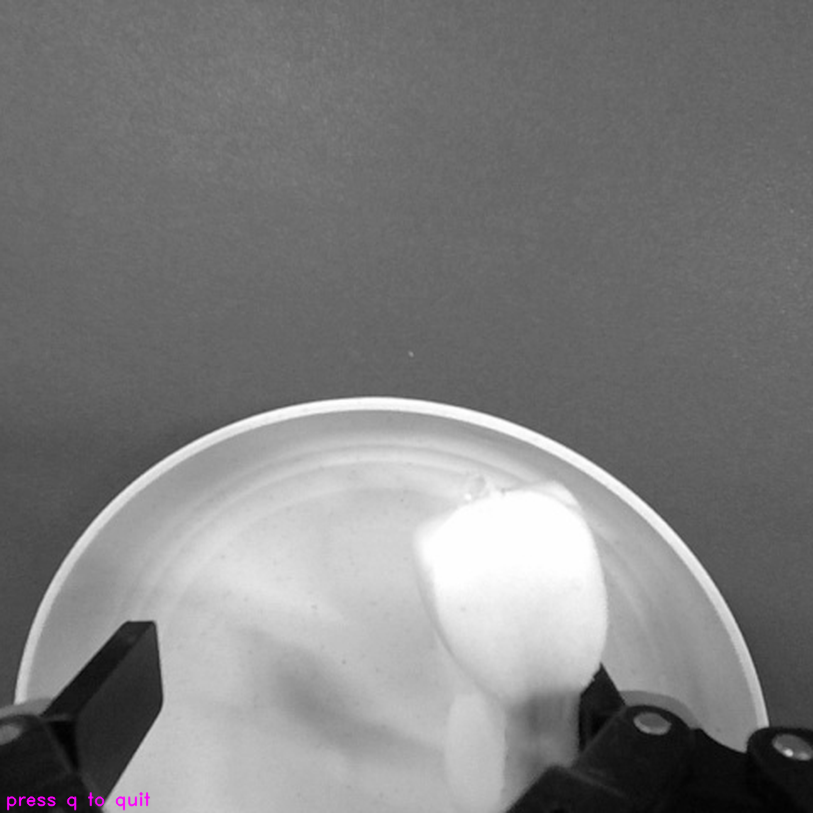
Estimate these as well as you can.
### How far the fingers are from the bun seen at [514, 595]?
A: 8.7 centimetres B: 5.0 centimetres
B

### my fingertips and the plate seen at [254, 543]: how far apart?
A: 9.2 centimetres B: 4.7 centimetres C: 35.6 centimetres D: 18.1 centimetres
B

